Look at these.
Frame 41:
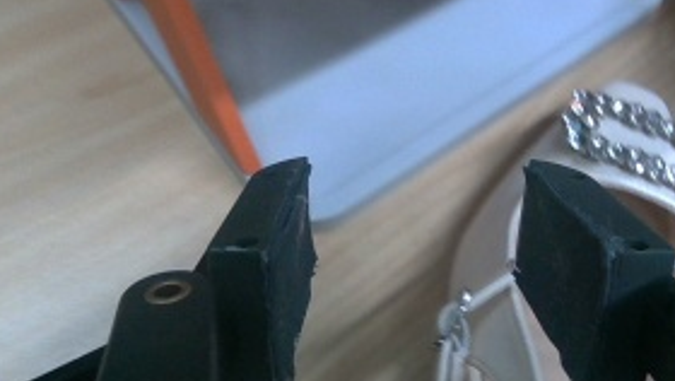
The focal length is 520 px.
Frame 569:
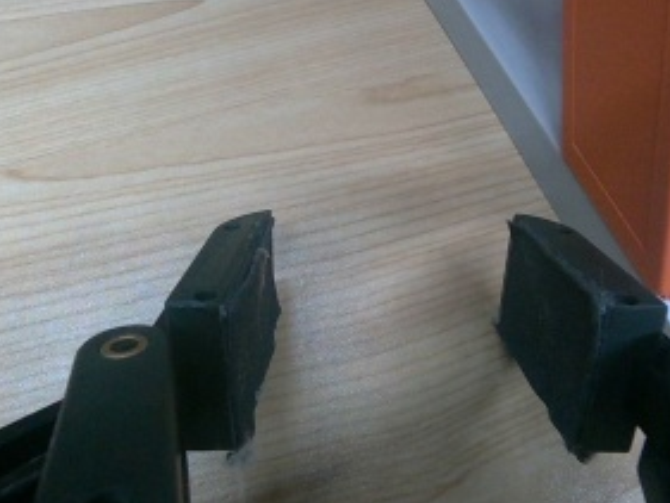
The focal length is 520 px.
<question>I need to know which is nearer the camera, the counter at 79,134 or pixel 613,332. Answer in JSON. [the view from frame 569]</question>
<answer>{"answer": "pixel 613,332"}</answer>
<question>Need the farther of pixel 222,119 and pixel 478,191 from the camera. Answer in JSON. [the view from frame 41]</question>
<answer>{"answer": "pixel 478,191"}</answer>
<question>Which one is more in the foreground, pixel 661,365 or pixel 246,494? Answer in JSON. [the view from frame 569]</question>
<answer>{"answer": "pixel 661,365"}</answer>
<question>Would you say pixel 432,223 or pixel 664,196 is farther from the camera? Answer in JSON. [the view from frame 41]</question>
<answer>{"answer": "pixel 432,223"}</answer>
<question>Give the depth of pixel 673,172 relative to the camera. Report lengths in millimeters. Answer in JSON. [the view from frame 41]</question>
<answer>{"answer_mm": 174}</answer>
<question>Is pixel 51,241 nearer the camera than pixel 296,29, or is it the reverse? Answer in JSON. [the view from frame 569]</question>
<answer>{"answer": "pixel 51,241"}</answer>
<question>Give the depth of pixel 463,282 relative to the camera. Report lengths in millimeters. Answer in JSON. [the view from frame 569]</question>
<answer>{"answer_mm": 111}</answer>
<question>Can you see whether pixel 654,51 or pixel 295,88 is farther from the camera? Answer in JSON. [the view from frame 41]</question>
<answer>{"answer": "pixel 654,51"}</answer>
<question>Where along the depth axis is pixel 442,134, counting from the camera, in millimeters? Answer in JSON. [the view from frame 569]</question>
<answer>{"answer_mm": 130}</answer>
